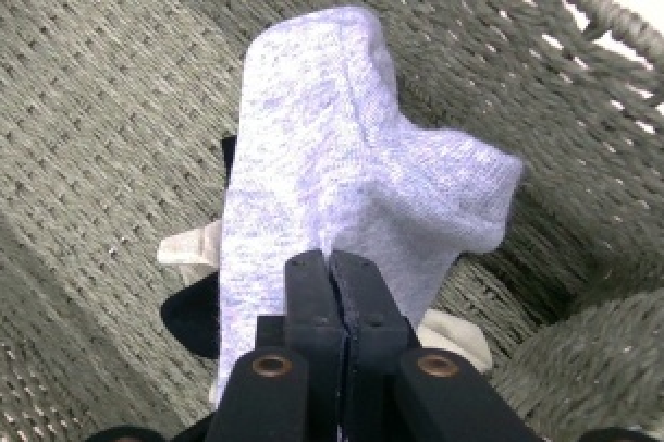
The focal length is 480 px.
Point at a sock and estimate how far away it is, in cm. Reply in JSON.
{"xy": [382, 190], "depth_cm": 12.6}
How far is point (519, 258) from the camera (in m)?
0.228
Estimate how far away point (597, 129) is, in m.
0.156
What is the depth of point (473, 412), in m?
0.061
